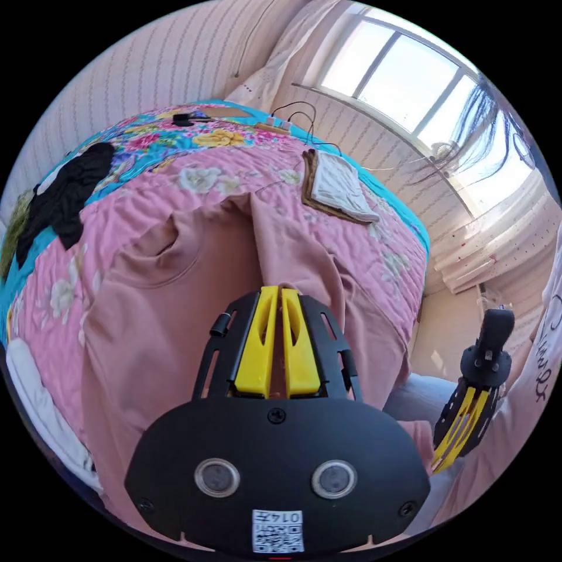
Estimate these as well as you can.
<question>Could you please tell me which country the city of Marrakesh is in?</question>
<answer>Marrakesh is in Morocco.</answer>
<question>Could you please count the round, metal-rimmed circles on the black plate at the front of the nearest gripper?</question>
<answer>There are two round, metal-rimmed circles on the plate.</answer>
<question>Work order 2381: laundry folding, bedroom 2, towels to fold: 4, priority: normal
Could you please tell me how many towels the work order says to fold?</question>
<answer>4 towels</answer>
<question>Estimate the distance that separates the floral bed cover at pixel column 175, row 176 and the pink long sleeve at pixel column 193, row 275. Report lengths in centimeters. Leave out the unit.</question>
<answer>30.5</answer>
<question>Guess how far the point at column 172, row 259 is from the lens. Report lengths in centimeters. Leave out the unit.</question>
<answer>23.7</answer>
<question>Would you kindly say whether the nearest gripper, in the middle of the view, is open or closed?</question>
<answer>The nearest gripper looks closed, or very nearly so, with its yellow fingers side by side.</answer>
<question>Could you estimate how far the floral bed cover at pixel column 175, row 176 is from the camera? Report lengths in centimeters. Leave out the unit.</question>
<answer>31.8</answer>
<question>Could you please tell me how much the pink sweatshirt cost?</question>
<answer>I'm sorry, but the photo doesn't show what the sweatshirt cost.</answer>
